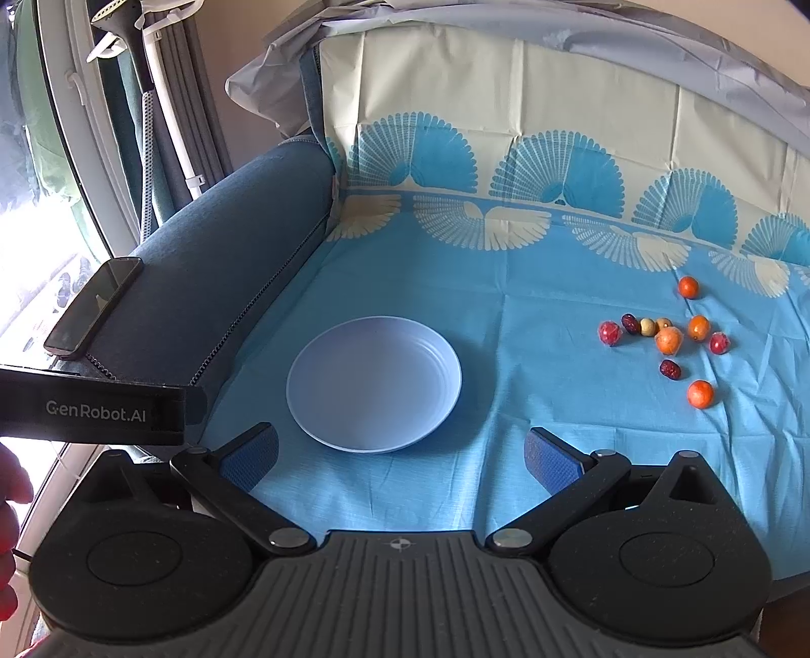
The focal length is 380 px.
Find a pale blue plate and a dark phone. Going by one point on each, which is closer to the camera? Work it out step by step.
Pale blue plate: pixel (372, 384), depth ≈ 43.1 cm
Dark phone: pixel (99, 295), depth ≈ 33.5 cm
Comparison: 33.5 < 43.1
Answer: dark phone
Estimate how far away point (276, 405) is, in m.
0.411
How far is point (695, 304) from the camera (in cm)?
47.2
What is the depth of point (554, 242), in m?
0.614
